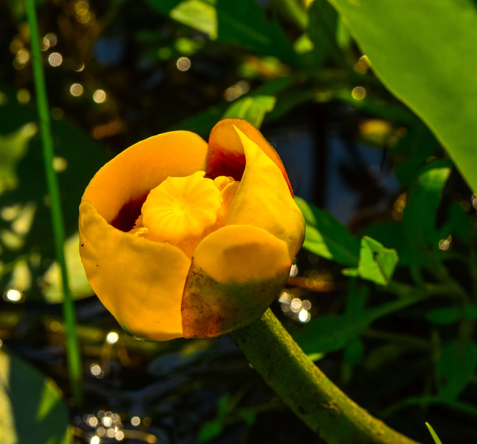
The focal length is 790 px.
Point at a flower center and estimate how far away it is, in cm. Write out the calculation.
Position in the image: (181, 208)
Endpoints: (144, 226), (218, 189)
Apparent size = sqrt((218 - 144)^2 + (226 - 189)^2) = 83 px
True size: about 1.4 cm
Depth = focal length * true size / apparent size = 790 * 1.4 / 83 = 13.3 cm
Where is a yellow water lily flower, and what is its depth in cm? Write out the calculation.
Position in the image: (190, 231)
Endpoints: (100, 298), (281, 166)
Apparent size = sqrt((281 - 100)^2 + (298 - 166)^2) = 224 px
True size: about 3.6 cm
Depth = focal length * true size / apparent size = 790 * 3.6 / 224 = 12.7 cm
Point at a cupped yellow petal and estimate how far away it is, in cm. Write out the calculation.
Position in the image: (133, 277)
Endpoints: (80, 205), (182, 335)
Apparent size = sqrt((182 - 80)^2 + (335 - 205)^2) = 165 px
True size: about 2.6 cm
Depth = focal length * true size / apparent size = 790 * 2.6 / 165 = 12.4 cm
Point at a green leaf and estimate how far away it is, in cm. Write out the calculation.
Position in the image: (342, 327)
Endpoints: (298, 344), (415, 299)
Apparent size = sqrt((415 - 298)^2 + (344 - 299)^2) = 125 px
True size: about 3.1 cm
Depth = focal length * true size / apparent size = 790 * 3.1 / 125 = 19.6 cm
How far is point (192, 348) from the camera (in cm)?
25.1
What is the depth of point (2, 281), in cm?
26.2
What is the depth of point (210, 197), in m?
0.136
